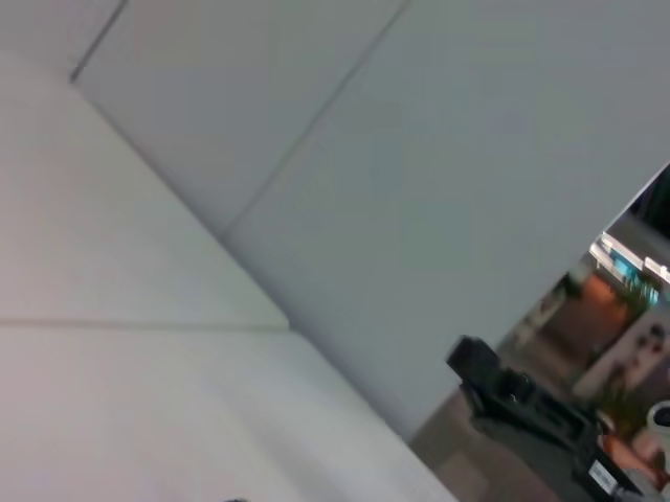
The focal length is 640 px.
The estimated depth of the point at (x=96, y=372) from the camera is 45 cm.
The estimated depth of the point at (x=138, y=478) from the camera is 39 cm.
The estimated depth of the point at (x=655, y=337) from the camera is 435 cm.
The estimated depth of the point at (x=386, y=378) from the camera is 79 cm.
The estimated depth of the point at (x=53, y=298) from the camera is 49 cm.
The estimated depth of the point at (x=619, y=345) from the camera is 442 cm.
